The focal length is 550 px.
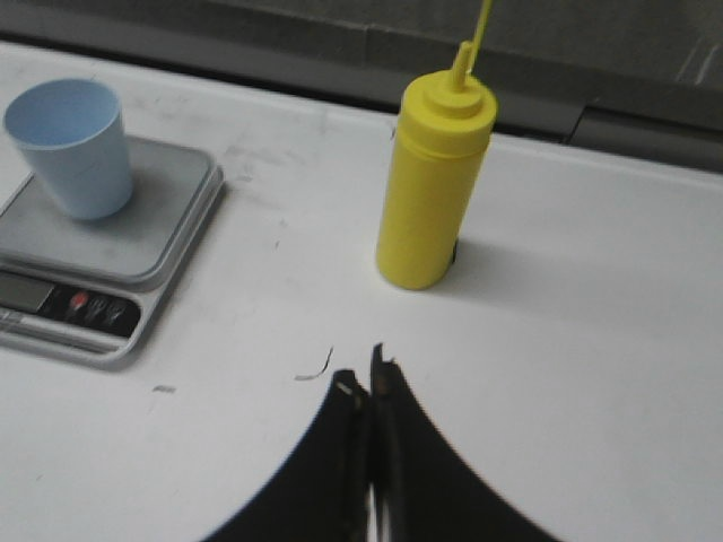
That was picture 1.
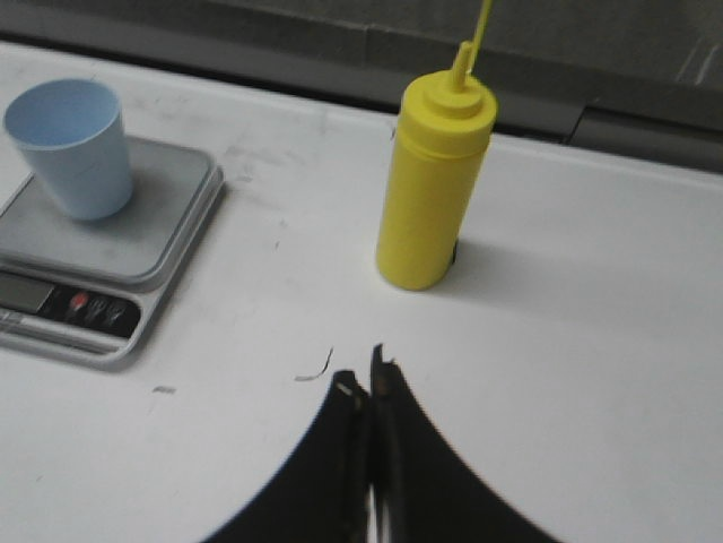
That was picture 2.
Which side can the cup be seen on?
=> Left
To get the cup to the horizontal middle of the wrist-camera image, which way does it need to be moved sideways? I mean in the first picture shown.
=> Right
